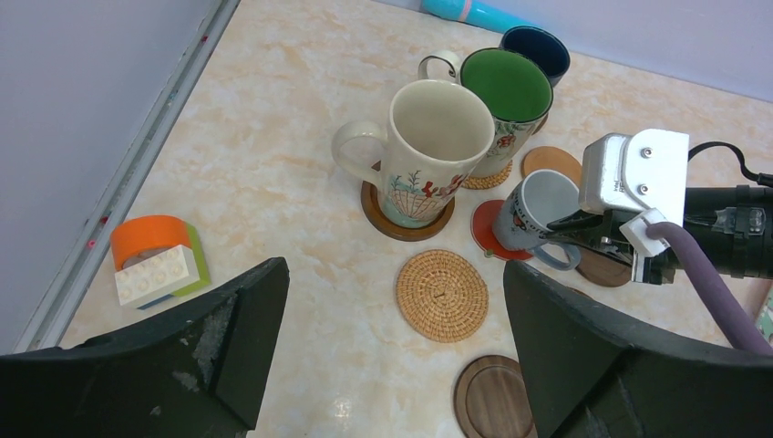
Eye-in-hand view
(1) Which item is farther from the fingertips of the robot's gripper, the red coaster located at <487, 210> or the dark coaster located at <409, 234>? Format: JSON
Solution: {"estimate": "red coaster"}
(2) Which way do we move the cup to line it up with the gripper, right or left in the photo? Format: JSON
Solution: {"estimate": "left"}
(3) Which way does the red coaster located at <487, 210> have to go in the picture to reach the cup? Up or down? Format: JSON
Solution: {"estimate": "up"}
